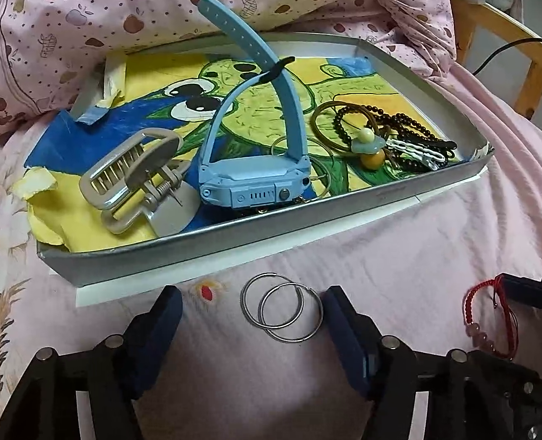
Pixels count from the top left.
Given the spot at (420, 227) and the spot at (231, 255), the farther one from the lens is the spot at (420, 227).
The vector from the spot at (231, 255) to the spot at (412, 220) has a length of 11.7 cm.
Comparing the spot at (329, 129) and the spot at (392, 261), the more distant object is the spot at (329, 129).
